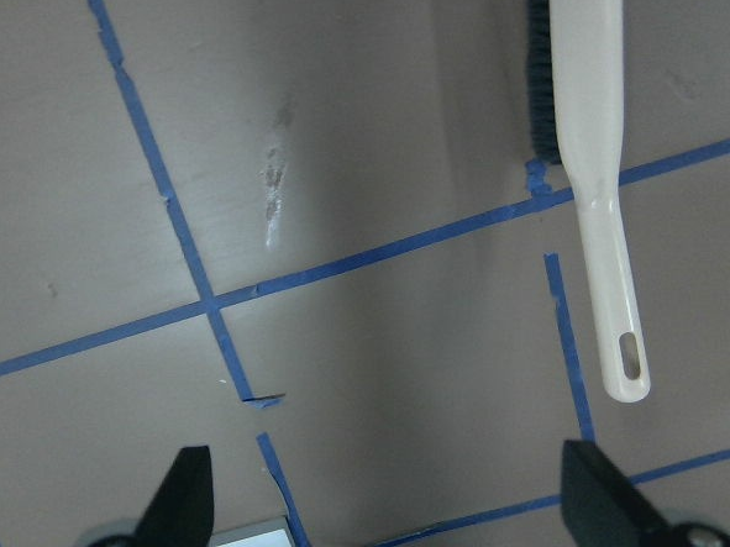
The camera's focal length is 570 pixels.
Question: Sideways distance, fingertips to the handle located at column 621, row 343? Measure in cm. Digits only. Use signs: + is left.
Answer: -15.4

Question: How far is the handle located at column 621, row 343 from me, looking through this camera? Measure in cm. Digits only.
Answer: 33.9

